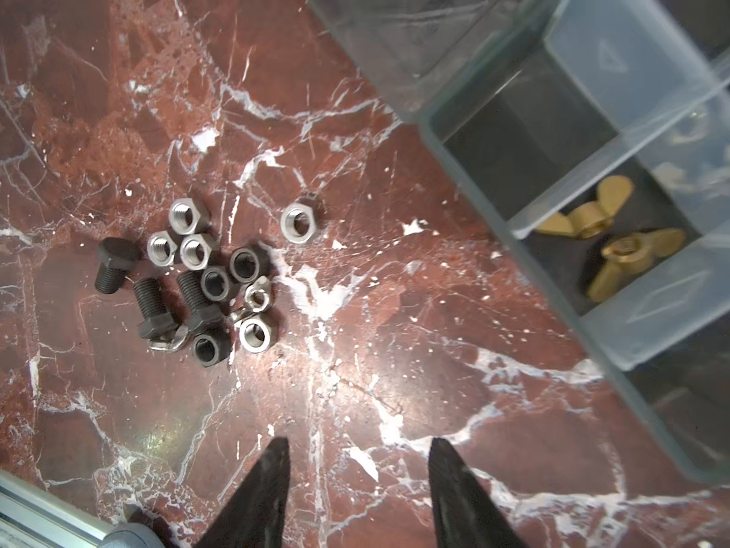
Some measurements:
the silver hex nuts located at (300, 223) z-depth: 21.2 cm
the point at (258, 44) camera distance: 20.5 cm
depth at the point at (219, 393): 24.1 cm
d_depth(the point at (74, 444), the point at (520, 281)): 9.1 cm
